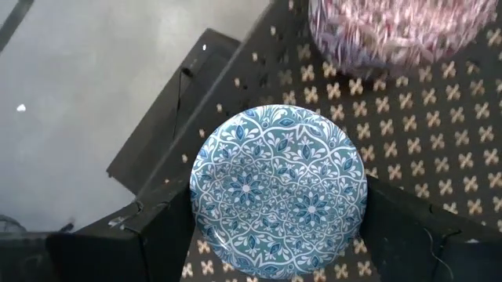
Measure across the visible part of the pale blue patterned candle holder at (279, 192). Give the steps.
Actual size ~ 5.9 cm
Edges: (191, 201), (366, 182)
Size in pixels = sqrt((366 - 191)**2 + (201 - 182)**2) = 176 px
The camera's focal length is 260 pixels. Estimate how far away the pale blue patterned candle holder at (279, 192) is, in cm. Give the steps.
Distance from the camera = focal length * actual size / size in pixels = 260 * 5.9 / 176 = 8.7 cm
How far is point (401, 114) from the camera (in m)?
0.233
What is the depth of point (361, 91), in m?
0.236
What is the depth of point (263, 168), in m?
0.084
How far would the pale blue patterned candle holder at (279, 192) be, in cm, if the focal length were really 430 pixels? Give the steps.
Distance from the camera = focal length * actual size / size in pixels = 430 * 5.9 / 176 = 14.4 cm
